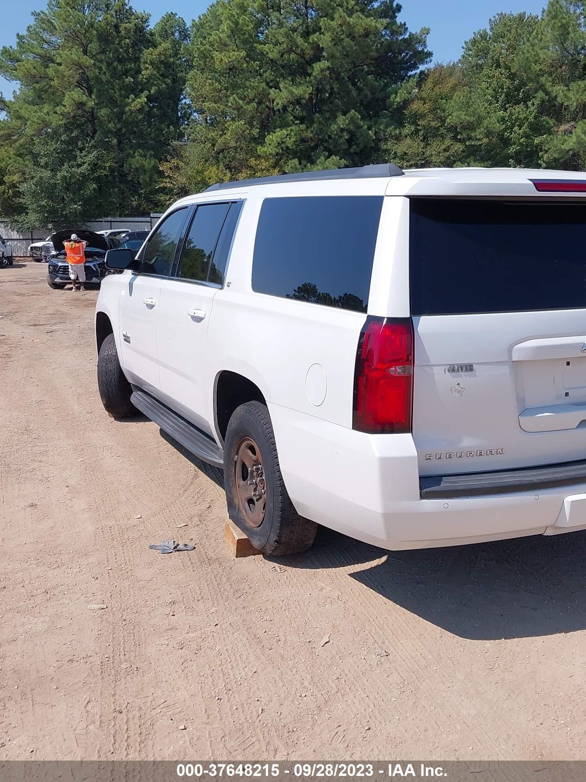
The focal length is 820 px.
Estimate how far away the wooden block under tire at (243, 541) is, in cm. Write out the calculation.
Opposite edges: (226, 520), (257, 555)
Physical size ≈ 26.4 cm
Size in the image = √((257 − 226)² + (555 − 520)²) = 47 px
Distance from the camera = focal length × physical size ÷ size in the image = 820 × 26.4 ÷ 47 = 460.6 cm
